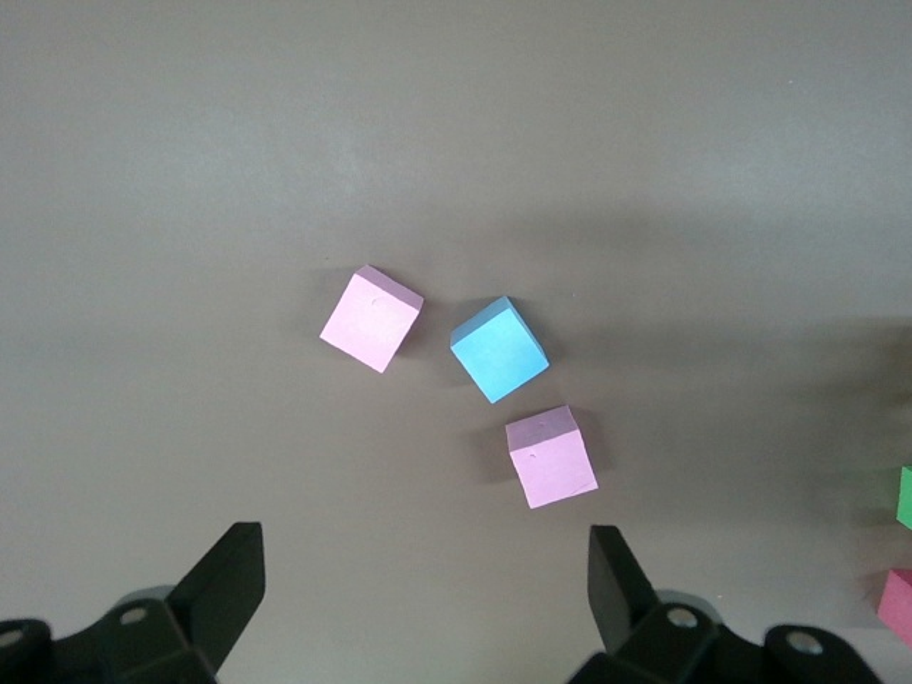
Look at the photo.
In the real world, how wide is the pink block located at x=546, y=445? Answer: Approximately 2.4 in.
